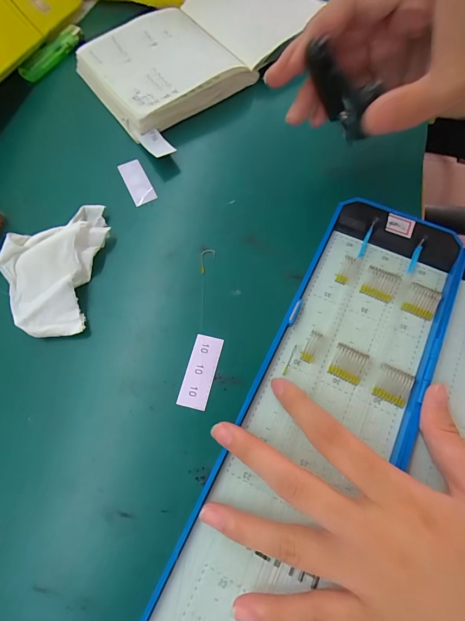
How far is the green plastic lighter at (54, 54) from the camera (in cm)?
30.8
